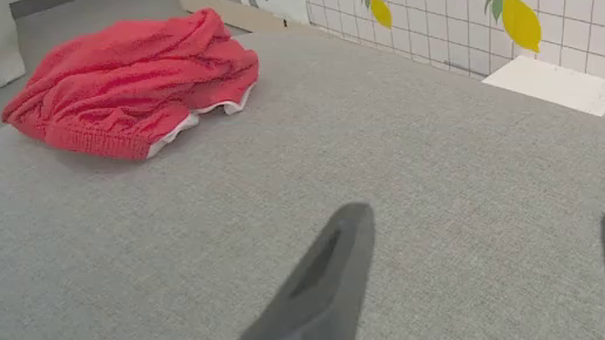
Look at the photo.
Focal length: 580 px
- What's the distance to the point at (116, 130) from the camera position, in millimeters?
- 425 millimeters.
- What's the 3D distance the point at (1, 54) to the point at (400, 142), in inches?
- It's about 56.0 inches.
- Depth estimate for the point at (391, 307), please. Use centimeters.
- Depth: 28.5 centimeters.
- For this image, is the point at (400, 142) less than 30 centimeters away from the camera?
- no
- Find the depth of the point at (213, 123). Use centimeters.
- The depth is 47.1 centimeters.
